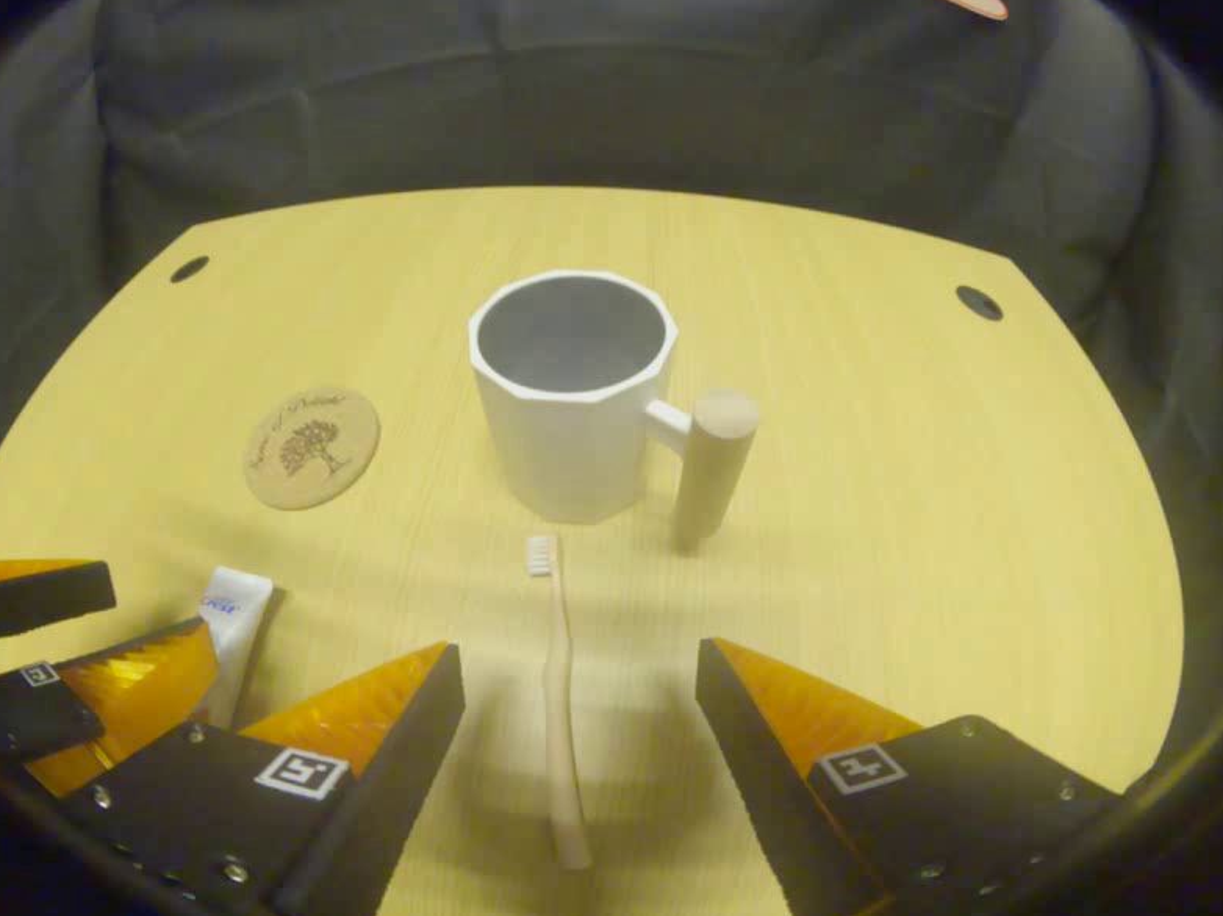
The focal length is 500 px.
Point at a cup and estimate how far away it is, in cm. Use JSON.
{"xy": [573, 329], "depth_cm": 23.4}
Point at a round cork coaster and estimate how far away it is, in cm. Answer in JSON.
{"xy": [315, 435], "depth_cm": 28.0}
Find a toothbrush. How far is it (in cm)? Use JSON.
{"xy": [565, 802], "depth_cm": 15.9}
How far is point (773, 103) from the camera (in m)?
0.41
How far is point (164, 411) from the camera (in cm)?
30.0
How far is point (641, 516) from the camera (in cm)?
24.9
